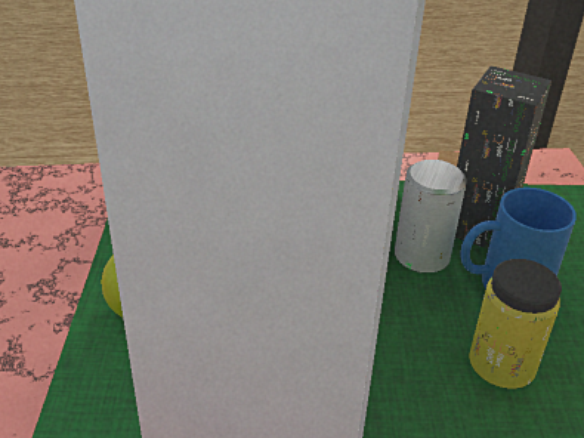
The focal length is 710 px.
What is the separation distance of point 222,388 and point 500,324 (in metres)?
0.27

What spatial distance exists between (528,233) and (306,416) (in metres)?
0.33

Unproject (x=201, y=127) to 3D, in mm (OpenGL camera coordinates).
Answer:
(-54, 54, -415)

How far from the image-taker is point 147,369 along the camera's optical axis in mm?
569

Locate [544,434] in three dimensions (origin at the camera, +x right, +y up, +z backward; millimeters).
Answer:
(234, -198, -679)

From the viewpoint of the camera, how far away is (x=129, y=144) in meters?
0.43

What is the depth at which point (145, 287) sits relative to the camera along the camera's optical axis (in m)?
0.51

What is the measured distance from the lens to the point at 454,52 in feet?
8.98

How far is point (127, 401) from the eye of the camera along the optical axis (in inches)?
27.11

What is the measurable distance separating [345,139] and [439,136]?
1.91 meters

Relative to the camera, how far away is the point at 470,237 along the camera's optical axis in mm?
775

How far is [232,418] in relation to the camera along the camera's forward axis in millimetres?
584

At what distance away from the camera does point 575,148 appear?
221.7cm

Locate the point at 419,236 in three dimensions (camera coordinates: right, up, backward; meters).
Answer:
(0.143, -0.018, -0.808)

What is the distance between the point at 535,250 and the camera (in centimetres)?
75.4
